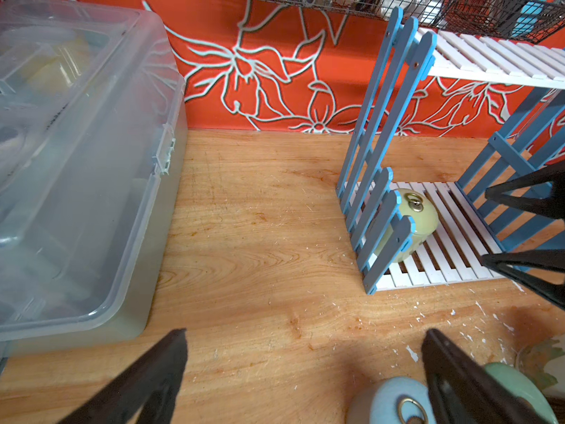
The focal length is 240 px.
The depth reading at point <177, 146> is 43.3 centimeters.
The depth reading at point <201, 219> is 42.1 centimeters.
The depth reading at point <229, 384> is 29.0 centimeters.
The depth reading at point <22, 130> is 19.5 centimeters.
